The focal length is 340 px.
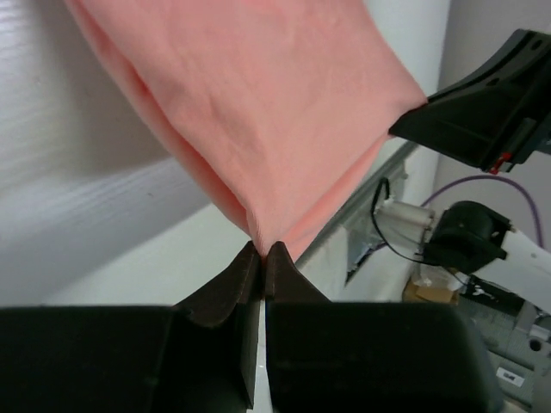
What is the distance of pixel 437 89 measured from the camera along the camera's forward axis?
65.3 centimetres

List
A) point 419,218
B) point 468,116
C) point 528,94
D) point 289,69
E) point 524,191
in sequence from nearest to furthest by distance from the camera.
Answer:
point 289,69, point 528,94, point 468,116, point 419,218, point 524,191

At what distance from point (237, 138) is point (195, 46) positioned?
51mm

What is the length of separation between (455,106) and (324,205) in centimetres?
15.4

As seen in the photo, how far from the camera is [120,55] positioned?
0.453ft

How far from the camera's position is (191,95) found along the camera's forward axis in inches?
5.83

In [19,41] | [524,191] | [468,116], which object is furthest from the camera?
[524,191]

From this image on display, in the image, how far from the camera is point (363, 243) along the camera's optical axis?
497mm

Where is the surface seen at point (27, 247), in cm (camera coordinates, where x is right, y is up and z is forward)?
(-11.9, -1.7, 15.7)

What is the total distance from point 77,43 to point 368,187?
391 mm

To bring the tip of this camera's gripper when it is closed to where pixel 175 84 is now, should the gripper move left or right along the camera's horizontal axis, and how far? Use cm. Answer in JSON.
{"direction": "left", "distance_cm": 3.8}

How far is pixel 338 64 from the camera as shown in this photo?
23.6 cm

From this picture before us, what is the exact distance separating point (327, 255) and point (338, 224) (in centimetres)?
4.2

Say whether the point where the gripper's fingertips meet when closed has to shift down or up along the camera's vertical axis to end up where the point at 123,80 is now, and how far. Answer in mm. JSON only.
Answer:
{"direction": "up", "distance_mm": 71}

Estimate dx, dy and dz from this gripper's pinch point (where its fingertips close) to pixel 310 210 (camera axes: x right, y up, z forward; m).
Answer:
(0.024, 0.017, 0.037)

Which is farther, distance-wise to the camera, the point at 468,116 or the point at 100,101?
the point at 468,116

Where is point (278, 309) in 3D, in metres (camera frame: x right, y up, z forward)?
(0.000, -0.010, 0.035)

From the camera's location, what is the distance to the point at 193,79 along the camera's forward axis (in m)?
0.154

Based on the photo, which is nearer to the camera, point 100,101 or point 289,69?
point 100,101

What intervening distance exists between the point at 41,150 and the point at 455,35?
678 millimetres

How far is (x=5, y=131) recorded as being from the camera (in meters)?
0.139

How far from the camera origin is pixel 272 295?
0.084 metres

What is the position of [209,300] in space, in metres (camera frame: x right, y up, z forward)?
(-0.017, -0.022, 0.081)

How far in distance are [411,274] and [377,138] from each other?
0.678 meters

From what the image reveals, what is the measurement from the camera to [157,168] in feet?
0.663

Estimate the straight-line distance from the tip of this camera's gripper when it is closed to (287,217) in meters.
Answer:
0.020

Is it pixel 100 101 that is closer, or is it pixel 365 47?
pixel 100 101
